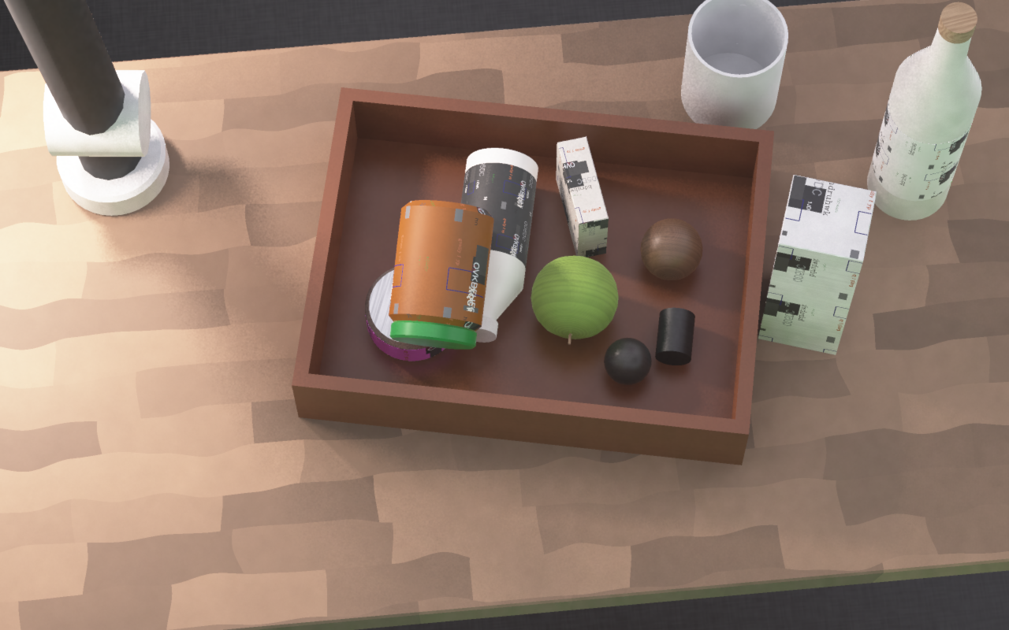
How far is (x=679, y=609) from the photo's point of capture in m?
3.04

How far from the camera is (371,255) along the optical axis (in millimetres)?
2311

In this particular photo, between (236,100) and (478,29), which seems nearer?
(236,100)

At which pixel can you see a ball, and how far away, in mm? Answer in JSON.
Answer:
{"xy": [627, 361], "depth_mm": 2221}

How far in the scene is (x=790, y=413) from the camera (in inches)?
88.46

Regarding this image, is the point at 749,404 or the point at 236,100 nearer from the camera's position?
the point at 749,404

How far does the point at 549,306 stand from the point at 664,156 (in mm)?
206

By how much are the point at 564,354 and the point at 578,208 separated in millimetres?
135

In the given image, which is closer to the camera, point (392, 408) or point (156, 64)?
point (392, 408)

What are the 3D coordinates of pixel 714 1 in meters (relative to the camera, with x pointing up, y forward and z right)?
(0.289, 2.302, 0.194)

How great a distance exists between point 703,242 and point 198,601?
569 millimetres

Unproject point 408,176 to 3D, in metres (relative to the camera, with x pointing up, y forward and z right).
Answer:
(0.130, 2.344, -0.090)

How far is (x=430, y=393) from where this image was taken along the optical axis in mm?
2176

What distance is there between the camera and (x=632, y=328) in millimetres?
2279

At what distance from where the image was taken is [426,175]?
2345 millimetres

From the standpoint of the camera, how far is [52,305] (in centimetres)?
229.5

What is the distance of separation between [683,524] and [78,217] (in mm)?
634

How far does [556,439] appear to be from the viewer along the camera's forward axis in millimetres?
2223

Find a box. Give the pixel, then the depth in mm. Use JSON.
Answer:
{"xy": [582, 198], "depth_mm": 2251}
